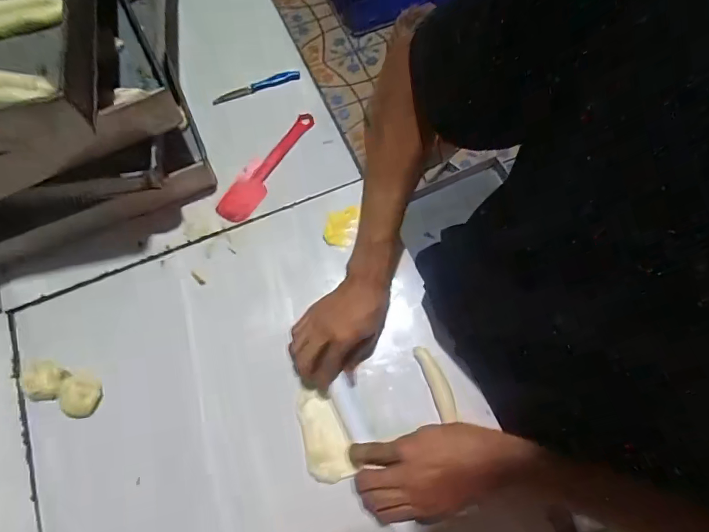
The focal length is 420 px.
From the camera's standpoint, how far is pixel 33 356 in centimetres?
49.4

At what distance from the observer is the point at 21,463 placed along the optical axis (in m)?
0.473

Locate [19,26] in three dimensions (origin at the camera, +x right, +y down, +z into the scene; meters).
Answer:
(-0.359, -0.256, 0.448)

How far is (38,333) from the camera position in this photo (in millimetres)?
506

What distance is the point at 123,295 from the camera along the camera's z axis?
1.728ft

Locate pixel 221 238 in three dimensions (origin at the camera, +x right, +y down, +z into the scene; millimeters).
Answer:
(-177, -37, 557)

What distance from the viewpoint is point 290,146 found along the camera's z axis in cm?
59.6

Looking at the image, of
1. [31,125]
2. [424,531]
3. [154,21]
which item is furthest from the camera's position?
[154,21]

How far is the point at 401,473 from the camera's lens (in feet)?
1.275

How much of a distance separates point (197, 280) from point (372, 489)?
323mm

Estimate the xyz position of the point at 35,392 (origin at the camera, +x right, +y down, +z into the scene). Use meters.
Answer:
(-0.366, 0.145, 0.480)

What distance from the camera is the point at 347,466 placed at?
0.453m

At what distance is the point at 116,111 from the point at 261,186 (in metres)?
0.197

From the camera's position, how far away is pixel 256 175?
1.916 feet

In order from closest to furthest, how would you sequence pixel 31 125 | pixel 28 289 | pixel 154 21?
pixel 31 125
pixel 28 289
pixel 154 21

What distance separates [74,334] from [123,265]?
10.1 cm

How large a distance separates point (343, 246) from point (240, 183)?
0.174m

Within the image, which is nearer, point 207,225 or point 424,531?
point 424,531

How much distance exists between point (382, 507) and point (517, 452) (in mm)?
139

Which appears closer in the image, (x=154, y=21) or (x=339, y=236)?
(x=339, y=236)

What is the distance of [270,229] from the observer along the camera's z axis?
562 mm

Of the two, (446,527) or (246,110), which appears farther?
(246,110)

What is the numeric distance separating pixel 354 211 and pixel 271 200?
11.4cm
